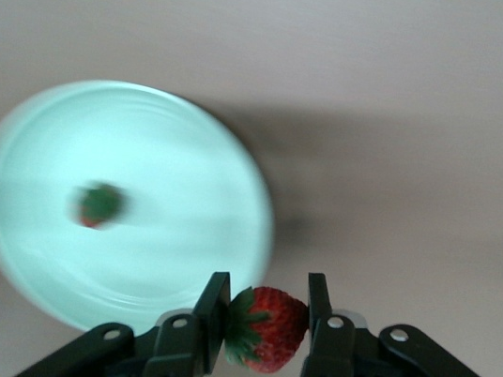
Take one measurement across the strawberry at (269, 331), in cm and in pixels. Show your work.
True span ≈ 2.9 cm
Edge pixels: (228, 316), (300, 342)
Span in pixels = √((300 - 228)² + (342 - 316)²) = 77 px
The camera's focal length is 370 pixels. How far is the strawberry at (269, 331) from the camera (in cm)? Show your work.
Depth = focal length · true span / span in pixels = 370 · 2.9 / 77 = 13.9 cm
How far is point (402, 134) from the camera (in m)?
0.260
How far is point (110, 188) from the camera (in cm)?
26.6
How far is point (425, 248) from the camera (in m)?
0.283
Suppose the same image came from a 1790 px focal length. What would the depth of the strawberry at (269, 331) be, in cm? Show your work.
Depth = focal length · true span / span in pixels = 1790 · 2.9 / 77 = 67.4 cm
